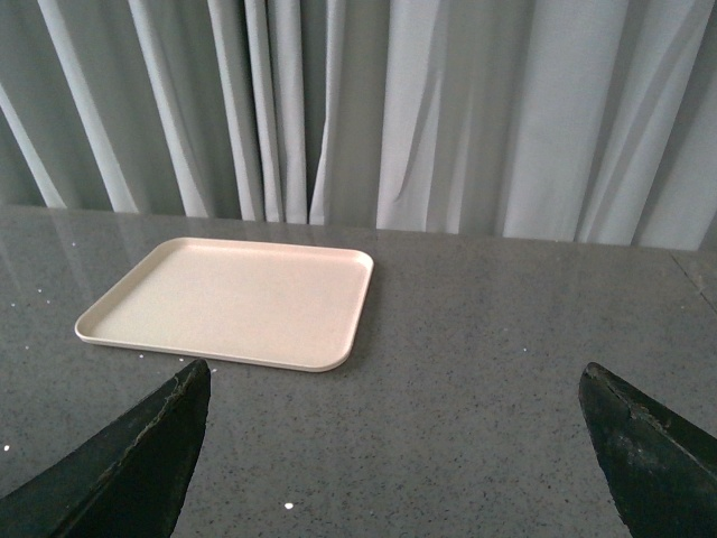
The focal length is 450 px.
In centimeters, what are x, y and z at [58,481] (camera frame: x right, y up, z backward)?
(-4.3, -3.0, -6.3)

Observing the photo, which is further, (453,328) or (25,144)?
(25,144)

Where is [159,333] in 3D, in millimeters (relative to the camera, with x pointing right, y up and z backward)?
(-217, -64, -484)

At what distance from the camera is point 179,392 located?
0.276ft

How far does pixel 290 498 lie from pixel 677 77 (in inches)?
22.88

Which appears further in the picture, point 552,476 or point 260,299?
point 260,299

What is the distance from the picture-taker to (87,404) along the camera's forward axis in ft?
1.320

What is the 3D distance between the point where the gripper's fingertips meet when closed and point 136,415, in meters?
0.052

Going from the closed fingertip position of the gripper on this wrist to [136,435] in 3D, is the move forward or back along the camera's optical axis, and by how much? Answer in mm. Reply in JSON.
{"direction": "back", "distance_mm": 28}

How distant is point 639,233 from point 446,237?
27.3 cm

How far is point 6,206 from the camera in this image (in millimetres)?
784

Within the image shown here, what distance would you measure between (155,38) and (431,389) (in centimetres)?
56.4

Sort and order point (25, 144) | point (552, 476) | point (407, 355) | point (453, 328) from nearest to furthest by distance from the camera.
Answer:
point (552, 476) → point (407, 355) → point (453, 328) → point (25, 144)

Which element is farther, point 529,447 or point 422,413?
point 422,413

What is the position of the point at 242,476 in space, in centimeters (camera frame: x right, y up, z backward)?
(-9.0, -15.6, -34.1)

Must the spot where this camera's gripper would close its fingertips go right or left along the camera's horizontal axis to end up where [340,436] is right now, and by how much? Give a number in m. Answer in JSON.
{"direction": "left", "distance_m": 0.024}

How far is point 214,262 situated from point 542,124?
1.531 feet

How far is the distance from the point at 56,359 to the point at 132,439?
0.472 meters

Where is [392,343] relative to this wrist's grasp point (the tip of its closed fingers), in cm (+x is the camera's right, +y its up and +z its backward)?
(2.8, -5.0, -36.9)

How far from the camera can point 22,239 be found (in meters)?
0.677

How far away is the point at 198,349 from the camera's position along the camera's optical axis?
462 millimetres

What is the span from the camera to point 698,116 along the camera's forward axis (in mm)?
529

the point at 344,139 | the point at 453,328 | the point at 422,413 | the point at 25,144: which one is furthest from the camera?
the point at 25,144

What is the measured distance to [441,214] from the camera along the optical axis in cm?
67.2

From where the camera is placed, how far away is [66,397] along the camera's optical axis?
0.410 metres

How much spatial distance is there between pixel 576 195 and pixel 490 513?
1.461ft

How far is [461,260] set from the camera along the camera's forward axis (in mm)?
616
